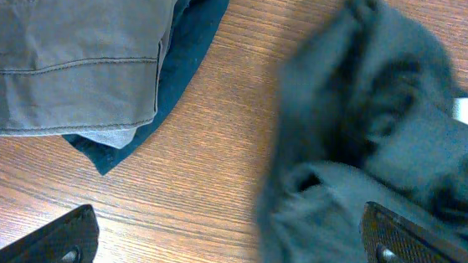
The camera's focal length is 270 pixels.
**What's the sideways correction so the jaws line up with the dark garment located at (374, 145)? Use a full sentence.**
The left/right displacement of the dark garment located at (374, 145) relative to the tool tip is 11.0 centimetres to the right.

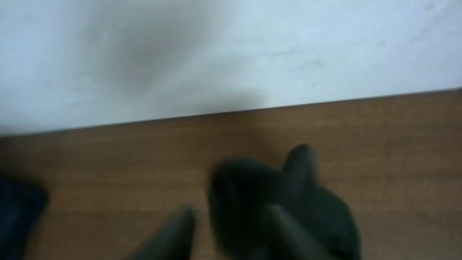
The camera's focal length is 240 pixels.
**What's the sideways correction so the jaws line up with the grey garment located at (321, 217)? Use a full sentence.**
The left/right displacement of the grey garment located at (321, 217) relative to the tool tip is 10.9 centimetres to the right.

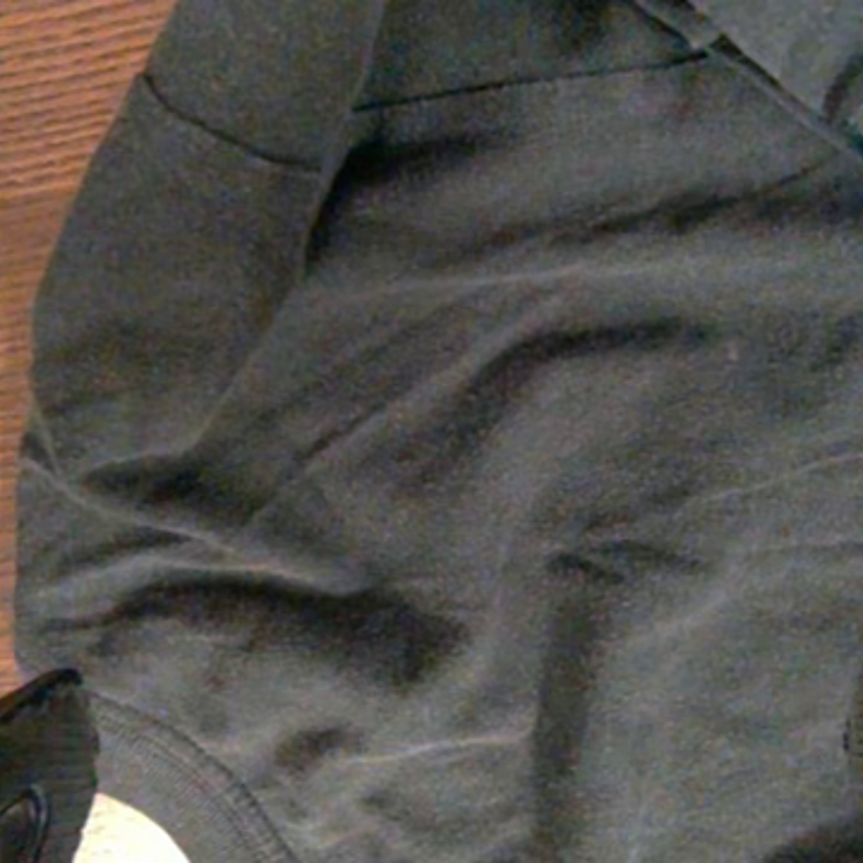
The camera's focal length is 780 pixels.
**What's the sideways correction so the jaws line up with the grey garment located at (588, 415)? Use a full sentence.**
The left/right displacement of the grey garment located at (588, 415) relative to the tool tip is 2.4 centimetres to the right.

